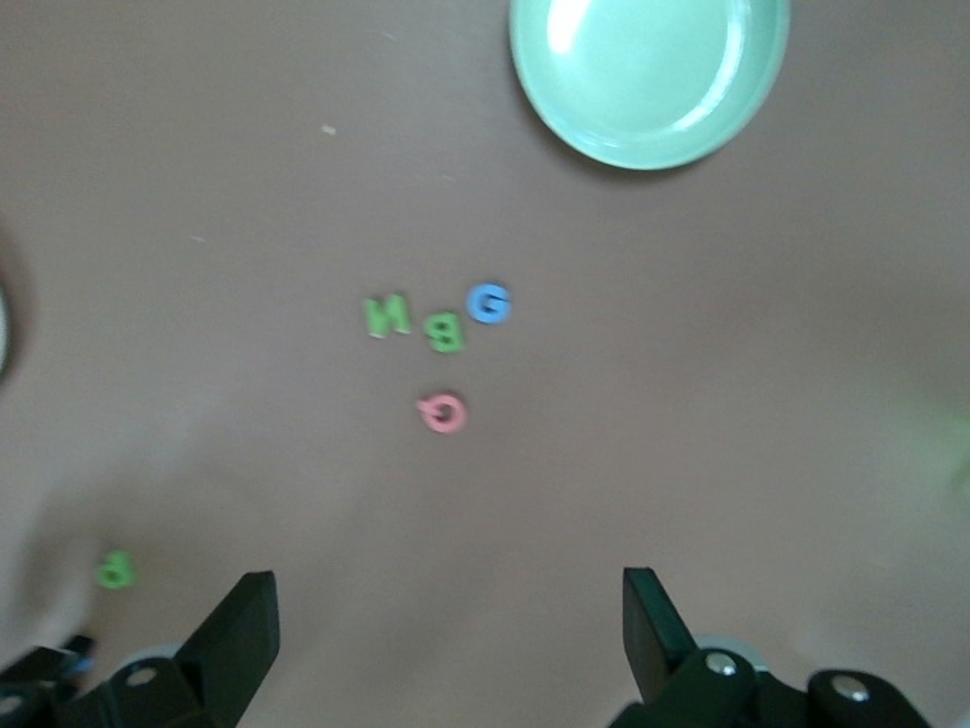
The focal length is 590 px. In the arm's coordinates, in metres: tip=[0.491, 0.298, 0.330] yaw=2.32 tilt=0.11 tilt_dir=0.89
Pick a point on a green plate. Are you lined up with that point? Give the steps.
Green plate: pixel (649, 76)
Spot straight below the gripper: (464, 346)
Error right in the image ≈ 0.147 m
Error up in the image ≈ 0.208 m
Image right, in the arm's axes = (cos(yaw), sin(yaw)) = (cos(2.32), sin(2.32)) = (-0.681, 0.732)
Image up, in the arm's axes = (-sin(yaw), cos(yaw)) = (-0.732, -0.681)
Move = error right × image right + error up × image up = 0.147 × (-0.681, 0.732) + 0.208 × (-0.732, -0.681) = (-0.252, -0.034) m
Target = tip + move = (0.491, 0.298) + (-0.252, -0.034) = (0.239, 0.264) m
Distance to move = √((-0.252)² + (-0.034)²) = 0.254 m
Lined up (within 0.02 m)? 0.254 ≥ 0.02, so no
